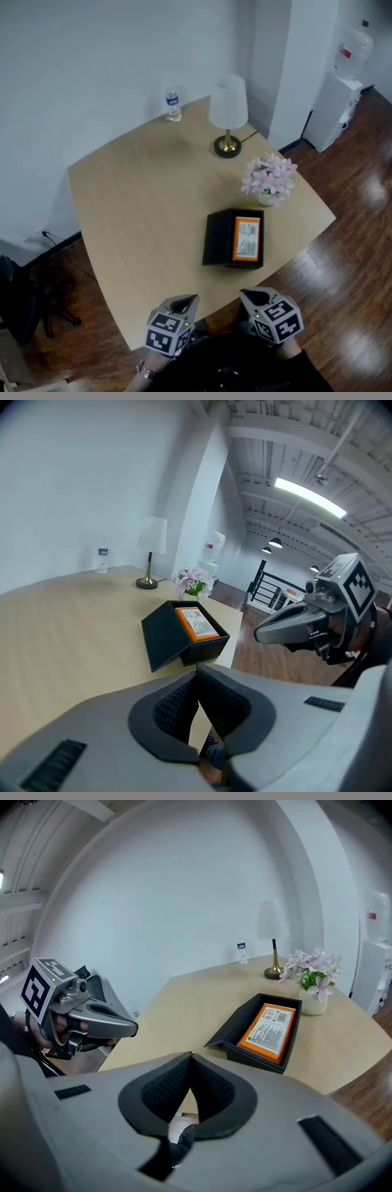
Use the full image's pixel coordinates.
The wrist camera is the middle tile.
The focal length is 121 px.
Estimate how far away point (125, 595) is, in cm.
53.5
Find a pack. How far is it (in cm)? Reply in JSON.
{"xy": [197, 623], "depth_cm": 35.3}
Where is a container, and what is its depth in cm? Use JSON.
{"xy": [207, 648], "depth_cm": 30.3}
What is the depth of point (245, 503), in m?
2.968
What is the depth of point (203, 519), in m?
1.243
